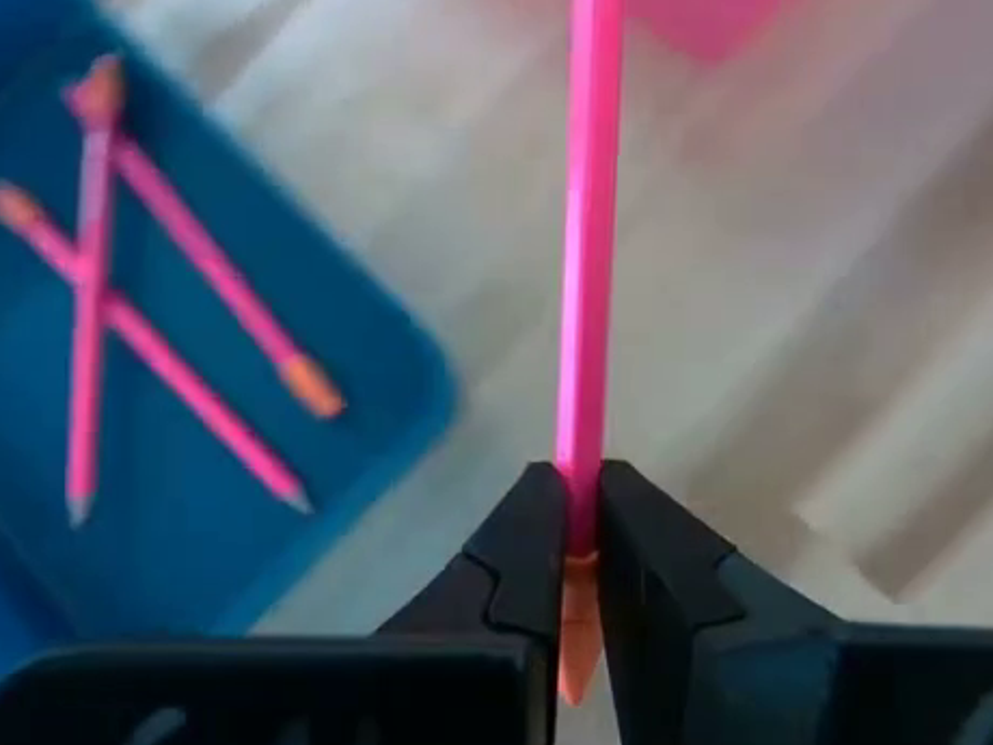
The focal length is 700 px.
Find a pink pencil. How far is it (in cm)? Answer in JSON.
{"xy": [98, 91], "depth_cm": 27.3}
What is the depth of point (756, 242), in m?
0.246
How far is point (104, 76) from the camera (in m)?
0.274
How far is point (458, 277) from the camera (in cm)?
26.0
